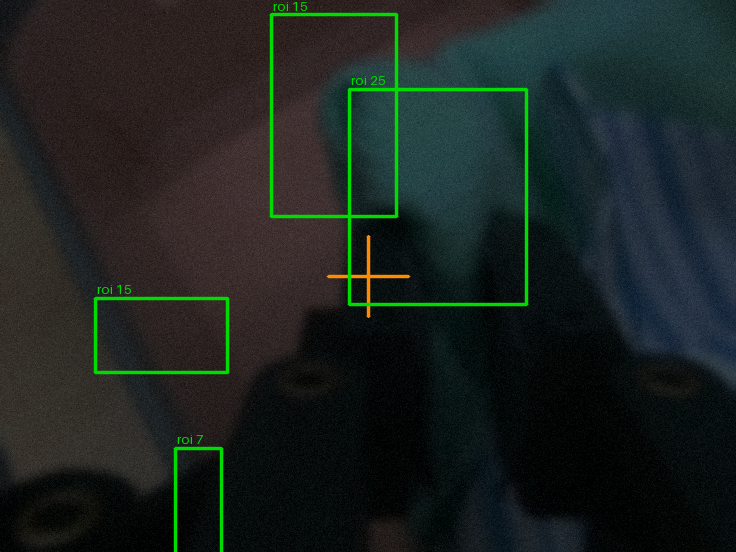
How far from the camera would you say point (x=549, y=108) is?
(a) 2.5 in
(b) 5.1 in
(b) 5.1 in
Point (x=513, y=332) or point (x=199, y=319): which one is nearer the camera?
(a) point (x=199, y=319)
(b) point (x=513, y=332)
(b) point (x=513, y=332)
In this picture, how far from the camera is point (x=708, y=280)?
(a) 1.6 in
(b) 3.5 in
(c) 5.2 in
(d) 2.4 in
(c) 5.2 in
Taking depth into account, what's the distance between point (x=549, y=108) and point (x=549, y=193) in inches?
0.6 in
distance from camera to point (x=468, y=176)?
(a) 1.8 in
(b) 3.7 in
(b) 3.7 in
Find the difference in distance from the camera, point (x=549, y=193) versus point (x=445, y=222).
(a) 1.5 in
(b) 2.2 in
(a) 1.5 in
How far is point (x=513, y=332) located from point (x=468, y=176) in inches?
1.0 in
